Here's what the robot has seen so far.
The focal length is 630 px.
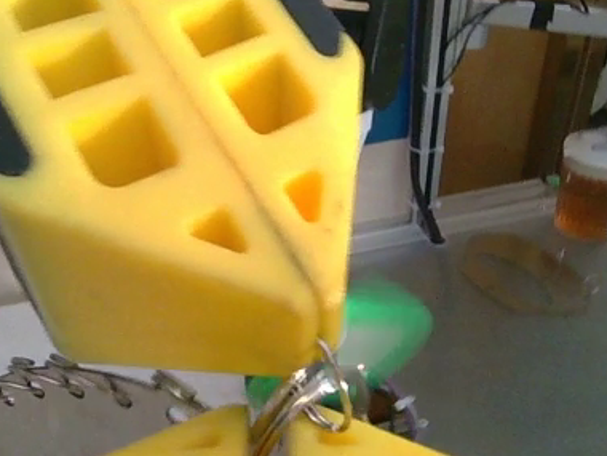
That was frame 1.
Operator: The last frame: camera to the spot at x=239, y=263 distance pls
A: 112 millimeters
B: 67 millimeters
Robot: B
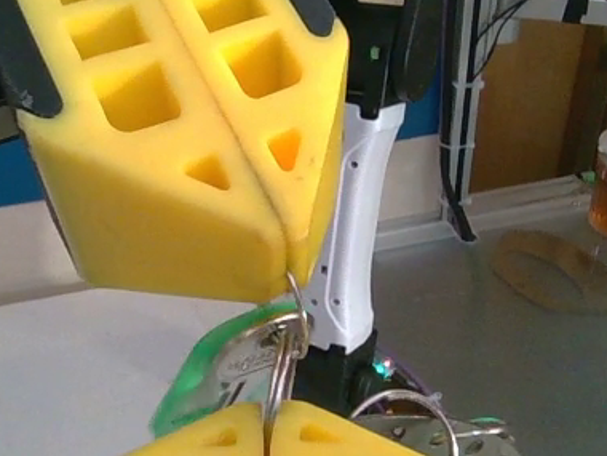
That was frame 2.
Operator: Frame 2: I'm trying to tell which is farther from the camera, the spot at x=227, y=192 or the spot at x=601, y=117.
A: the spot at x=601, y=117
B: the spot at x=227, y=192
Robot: A
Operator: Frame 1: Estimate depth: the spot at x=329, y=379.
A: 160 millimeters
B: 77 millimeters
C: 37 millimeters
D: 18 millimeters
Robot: B
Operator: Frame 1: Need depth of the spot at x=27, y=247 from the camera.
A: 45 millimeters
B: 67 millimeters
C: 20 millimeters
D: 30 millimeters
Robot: B
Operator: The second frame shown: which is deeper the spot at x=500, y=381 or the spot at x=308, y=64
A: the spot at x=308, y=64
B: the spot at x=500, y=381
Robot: B
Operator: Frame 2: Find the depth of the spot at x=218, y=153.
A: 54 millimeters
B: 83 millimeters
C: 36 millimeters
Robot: B
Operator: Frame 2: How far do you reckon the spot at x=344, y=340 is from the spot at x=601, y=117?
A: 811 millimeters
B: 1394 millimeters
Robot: A
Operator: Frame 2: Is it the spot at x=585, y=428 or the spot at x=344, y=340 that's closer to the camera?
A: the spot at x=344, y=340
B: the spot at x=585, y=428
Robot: A
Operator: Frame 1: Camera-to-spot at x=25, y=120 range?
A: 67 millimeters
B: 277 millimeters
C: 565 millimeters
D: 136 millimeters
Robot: A
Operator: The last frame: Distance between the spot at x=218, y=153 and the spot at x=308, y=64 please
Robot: 21 millimeters
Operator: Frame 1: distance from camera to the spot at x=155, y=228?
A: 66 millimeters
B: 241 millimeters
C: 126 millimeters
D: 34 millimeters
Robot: A
